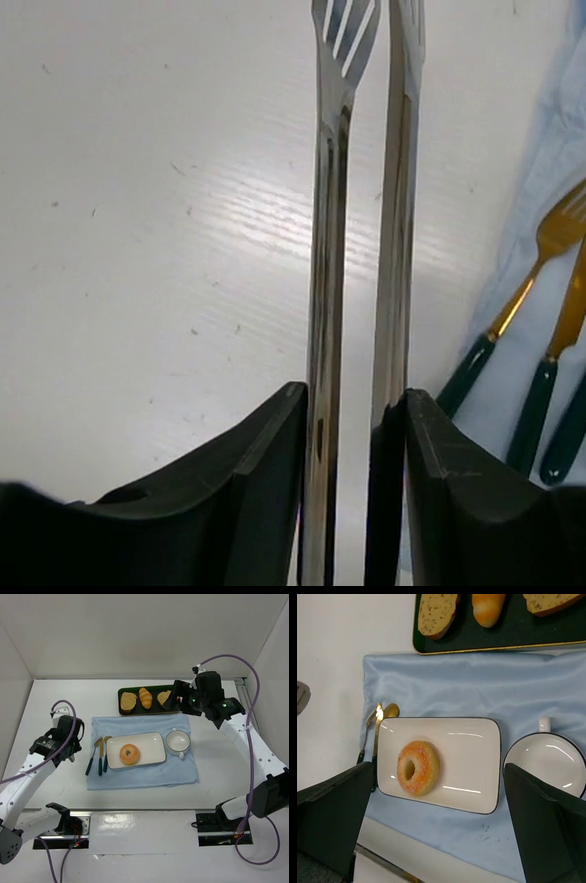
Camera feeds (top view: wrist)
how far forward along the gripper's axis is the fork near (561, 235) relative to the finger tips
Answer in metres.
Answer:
0.143
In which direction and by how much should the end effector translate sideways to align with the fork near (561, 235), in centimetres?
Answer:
right 10.4
